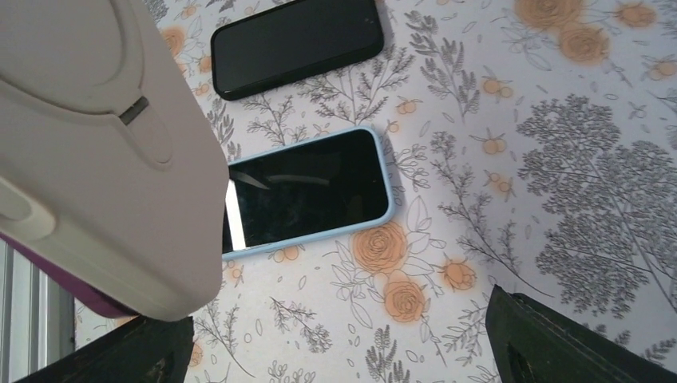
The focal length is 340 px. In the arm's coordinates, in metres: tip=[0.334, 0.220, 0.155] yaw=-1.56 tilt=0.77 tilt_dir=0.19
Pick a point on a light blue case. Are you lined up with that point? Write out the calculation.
Light blue case: at (259, 249)
Spot straight below the gripper: (387, 308)
Error right in the image ≈ -0.090 m
Error up in the image ≈ 0.042 m
Image right, in the arm's axes = (cos(yaw), sin(yaw)) = (cos(-1.56), sin(-1.56)) = (0.011, -1.000)
Image up, in the arm's axes = (-sin(yaw), cos(yaw)) = (1.000, 0.011)
Move = error right * image right + error up * image up = -0.090 * (0.011, -1.000) + 0.042 * (1.000, 0.011) = (0.041, 0.090) m
New position = tip + move = (0.334, 0.220) + (0.041, 0.090) = (0.375, 0.310) m
Length of the move = sqrt(0.041^2 + 0.090^2) = 0.099 m
Lined up (within 0.02 m)? 0.099 >= 0.02, so no
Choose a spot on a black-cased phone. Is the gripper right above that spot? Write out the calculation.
Black-cased phone: at (311, 36)
Spot straight below the gripper: (387, 308)
Error right in the image ≈ -0.052 m
Error up in the image ≈ 0.219 m
Image right, in the arm's axes = (cos(yaw), sin(yaw)) = (cos(-1.56), sin(-1.56)) = (0.011, -1.000)
Image up, in the arm's axes = (-sin(yaw), cos(yaw)) = (1.000, 0.011)
Move = error right * image right + error up * image up = -0.052 * (0.011, -1.000) + 0.219 * (1.000, 0.011) = (0.218, 0.054) m
New position = tip + move = (0.334, 0.220) + (0.218, 0.054) = (0.552, 0.274) m
Length of the move = sqrt(0.218^2 + 0.054^2) = 0.225 m
Lined up (within 0.02 m)? 0.225 >= 0.02, so no
